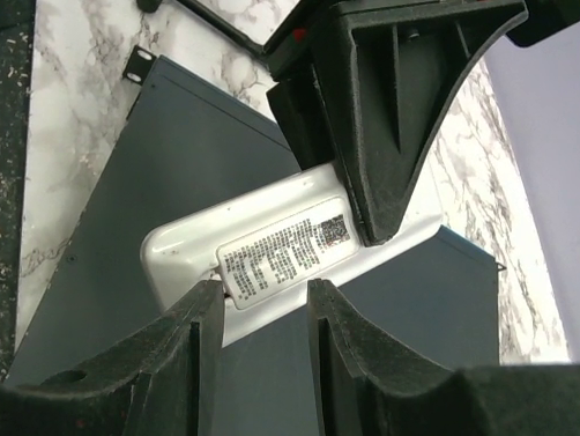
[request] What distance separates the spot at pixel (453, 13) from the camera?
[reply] About 17.7 centimeters
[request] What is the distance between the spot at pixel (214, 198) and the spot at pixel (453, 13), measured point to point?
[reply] About 22.8 centimeters
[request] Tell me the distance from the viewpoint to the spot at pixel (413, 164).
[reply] About 18.3 centimeters
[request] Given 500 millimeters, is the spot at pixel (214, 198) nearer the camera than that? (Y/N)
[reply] Y
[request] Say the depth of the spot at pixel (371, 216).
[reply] About 17.4 centimeters
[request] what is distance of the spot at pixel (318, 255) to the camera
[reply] About 17.2 centimeters
